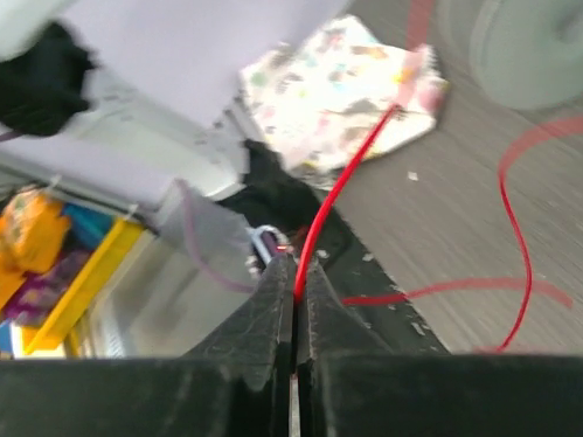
Is the spool at 580,11 out past 19 centimetres from the camera? Yes or no?
Answer: Yes.
depth of the surface at 137,210
Tell me briefly.
Answer: I'd estimate 94.4 centimetres.
How far do you reckon the spool at 580,11 is from the surface at 137,210? Tell me briefly.
Answer: roughly 76.9 centimetres
How far away from the viewer does the surface at 356,283 sit? Tell me briefly.
Answer: Roughly 60.8 centimetres.
Is the surface at 280,129 farther from the camera than the surface at 505,68? Yes or no?
Answer: Yes.
Out of the surface at 35,44 and the surface at 137,321, which one is the farther away? Tell me briefly.
Answer: The surface at 137,321 is deeper.
How far do you reckon the surface at 137,321 is from the surface at 280,129? Tell me briefly.
Answer: It's about 43.1 centimetres.
I'd like the distance from the camera to the surface at 356,117. Tell me briefly.
Answer: It's roughly 65.5 centimetres from the lens.
